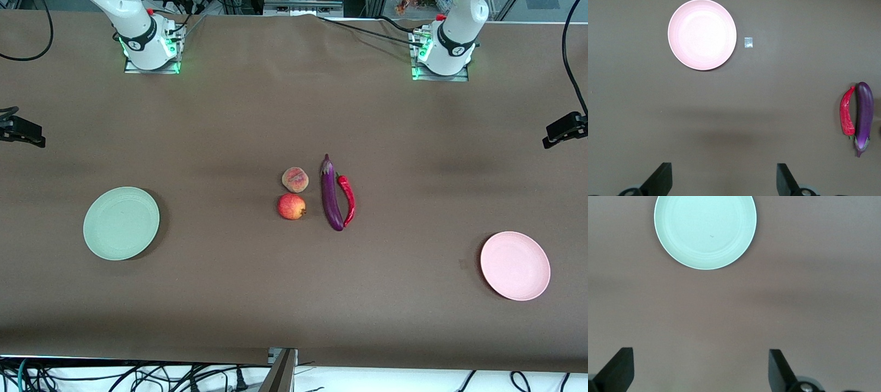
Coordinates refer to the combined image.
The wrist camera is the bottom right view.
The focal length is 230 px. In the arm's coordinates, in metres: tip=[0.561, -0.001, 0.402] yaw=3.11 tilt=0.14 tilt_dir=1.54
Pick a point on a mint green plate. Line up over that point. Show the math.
Mint green plate: at (705, 217)
Where the gripper would land: (712, 253)
Gap right in the picture ≈ -0.015 m
Gap up in the picture ≈ 0.082 m
Picture right, in the arm's axes = (cos(yaw), sin(yaw)) = (cos(3.11), sin(3.11)) = (-1.000, 0.032)
Picture up, in the arm's axes = (-sin(yaw), cos(yaw)) = (-0.032, -1.000)
Move = gap right · picture right + gap up · picture up = -0.015 · (-1.000, 0.032) + 0.082 · (-0.032, -1.000) = (0.012, -0.082) m
Goal = tip + move = (0.561, -0.001) + (0.012, -0.082) = (0.573, -0.083) m
Distance to move = √(0.012² + (-0.082)²) = 0.083 m
Already lined up (within 0.02 m)? 0.083 ≥ 0.02, so no
